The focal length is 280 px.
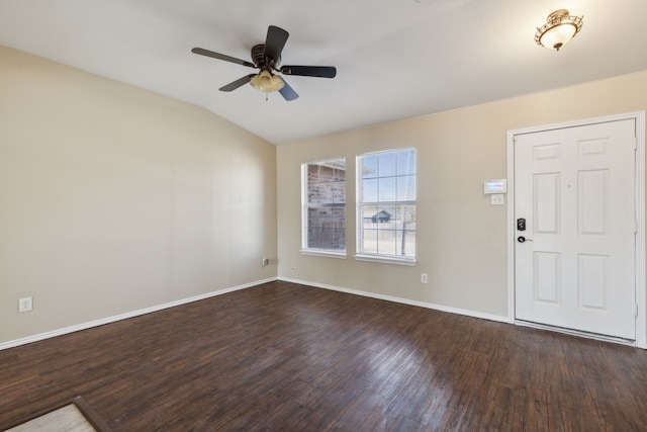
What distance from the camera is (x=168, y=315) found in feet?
11.6

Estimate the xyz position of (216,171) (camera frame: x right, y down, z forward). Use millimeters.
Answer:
(-1651, -689, 4379)

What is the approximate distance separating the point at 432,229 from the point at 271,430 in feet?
9.43

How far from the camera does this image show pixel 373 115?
3855 millimetres

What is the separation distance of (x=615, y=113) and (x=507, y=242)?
5.03 feet

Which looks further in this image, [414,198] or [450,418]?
[414,198]

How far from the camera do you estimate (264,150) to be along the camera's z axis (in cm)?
511

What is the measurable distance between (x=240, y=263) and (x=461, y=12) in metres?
4.24

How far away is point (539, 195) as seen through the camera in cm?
305

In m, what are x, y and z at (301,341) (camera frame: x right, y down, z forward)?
(-0.22, 1.24, 2.81)

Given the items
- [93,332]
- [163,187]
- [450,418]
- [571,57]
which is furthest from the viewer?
[163,187]

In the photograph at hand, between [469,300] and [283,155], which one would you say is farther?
[283,155]

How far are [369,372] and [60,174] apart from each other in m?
3.61

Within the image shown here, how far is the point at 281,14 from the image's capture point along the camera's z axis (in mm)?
2219

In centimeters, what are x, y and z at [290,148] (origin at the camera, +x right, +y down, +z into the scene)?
(-60, -123, 515)

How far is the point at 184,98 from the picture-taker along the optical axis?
12.6 ft

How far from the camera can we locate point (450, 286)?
356 centimetres

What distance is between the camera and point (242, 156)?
15.5 feet

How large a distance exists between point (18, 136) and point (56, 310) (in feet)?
5.80

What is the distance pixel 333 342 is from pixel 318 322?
53cm

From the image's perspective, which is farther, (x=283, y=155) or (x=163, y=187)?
(x=283, y=155)

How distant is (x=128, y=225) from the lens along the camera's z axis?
345 cm

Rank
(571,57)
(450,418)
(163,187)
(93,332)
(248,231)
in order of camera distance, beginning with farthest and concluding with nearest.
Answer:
1. (248,231)
2. (163,187)
3. (93,332)
4. (571,57)
5. (450,418)
